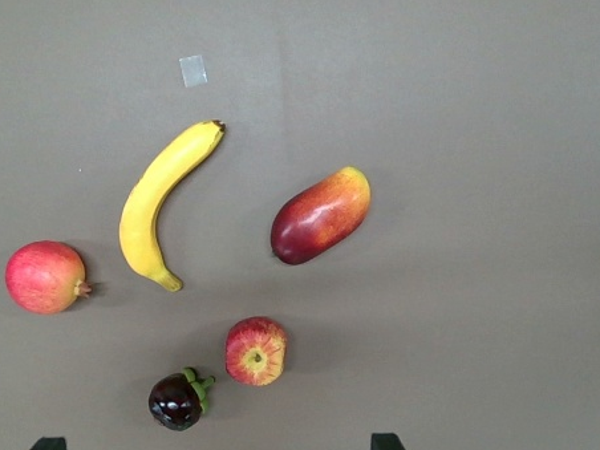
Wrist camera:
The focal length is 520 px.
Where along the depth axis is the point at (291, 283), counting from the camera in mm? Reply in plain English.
The point at (291, 283) is at a depth of 578 millimetres.
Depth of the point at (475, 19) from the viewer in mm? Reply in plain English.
Measured from the camera, the point at (475, 19) is 556 millimetres away.
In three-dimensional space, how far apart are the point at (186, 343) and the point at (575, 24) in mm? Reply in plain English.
The distance of the point at (186, 343) from the point at (575, 24) is about 536 millimetres.
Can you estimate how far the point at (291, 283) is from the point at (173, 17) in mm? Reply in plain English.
Between the point at (173, 17) and the point at (291, 283), the distance is 309 millimetres.
